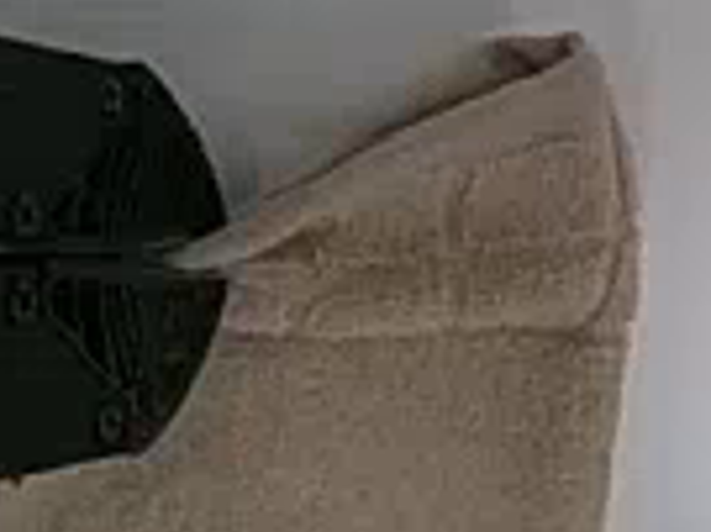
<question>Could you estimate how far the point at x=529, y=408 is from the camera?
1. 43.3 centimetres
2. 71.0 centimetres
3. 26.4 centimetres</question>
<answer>3</answer>
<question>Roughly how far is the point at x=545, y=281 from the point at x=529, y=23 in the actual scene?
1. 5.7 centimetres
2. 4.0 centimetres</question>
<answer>1</answer>
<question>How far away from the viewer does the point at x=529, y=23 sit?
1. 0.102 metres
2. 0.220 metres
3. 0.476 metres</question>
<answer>2</answer>
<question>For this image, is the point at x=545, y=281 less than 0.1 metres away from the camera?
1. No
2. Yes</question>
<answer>1</answer>
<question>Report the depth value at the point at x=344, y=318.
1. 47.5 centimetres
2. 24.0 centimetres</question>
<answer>2</answer>
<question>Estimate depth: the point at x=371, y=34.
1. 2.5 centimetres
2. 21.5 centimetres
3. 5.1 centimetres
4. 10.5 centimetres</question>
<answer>2</answer>
